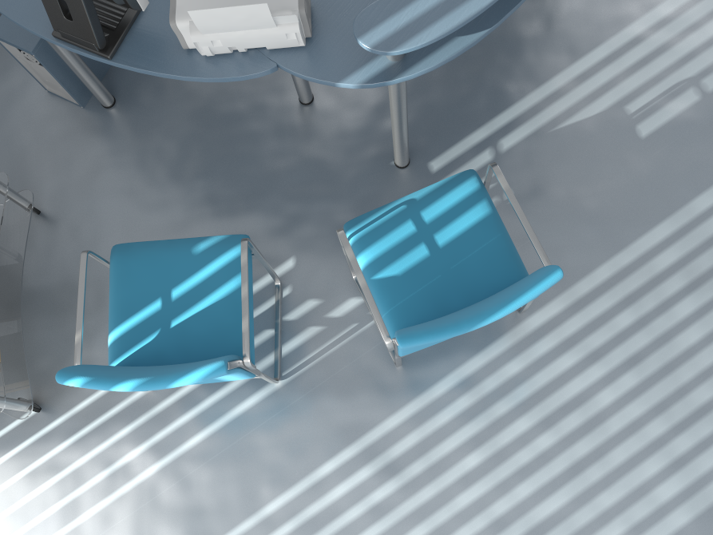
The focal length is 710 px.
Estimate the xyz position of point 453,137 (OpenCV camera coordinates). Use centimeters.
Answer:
(38, -51, 281)

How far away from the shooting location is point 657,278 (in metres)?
2.59

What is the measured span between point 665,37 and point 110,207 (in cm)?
232

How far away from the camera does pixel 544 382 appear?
8.28 ft

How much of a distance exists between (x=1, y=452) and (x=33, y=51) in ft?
4.89

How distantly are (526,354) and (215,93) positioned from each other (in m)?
1.64

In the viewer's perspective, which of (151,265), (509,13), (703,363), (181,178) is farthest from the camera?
(181,178)

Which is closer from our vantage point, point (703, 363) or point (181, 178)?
point (703, 363)

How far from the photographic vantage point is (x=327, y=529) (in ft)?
8.04

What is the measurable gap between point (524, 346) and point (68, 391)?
1716 millimetres

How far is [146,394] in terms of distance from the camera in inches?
104

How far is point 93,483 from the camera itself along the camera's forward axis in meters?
2.56

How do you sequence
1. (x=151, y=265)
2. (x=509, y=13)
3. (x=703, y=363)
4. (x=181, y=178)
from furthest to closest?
1. (x=181, y=178)
2. (x=703, y=363)
3. (x=151, y=265)
4. (x=509, y=13)

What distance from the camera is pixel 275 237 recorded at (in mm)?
2765

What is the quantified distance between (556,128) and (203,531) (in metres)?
2.01

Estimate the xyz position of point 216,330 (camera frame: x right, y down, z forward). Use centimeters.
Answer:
(-45, 20, 227)

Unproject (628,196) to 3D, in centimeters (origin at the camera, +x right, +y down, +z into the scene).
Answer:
(103, -27, 268)

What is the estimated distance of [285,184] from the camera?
2.82m

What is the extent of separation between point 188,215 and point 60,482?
1.11 meters

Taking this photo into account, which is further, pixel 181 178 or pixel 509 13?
pixel 181 178

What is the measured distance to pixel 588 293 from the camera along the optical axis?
2.60 meters

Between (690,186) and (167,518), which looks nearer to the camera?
(167,518)

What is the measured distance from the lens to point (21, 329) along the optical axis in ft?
8.62
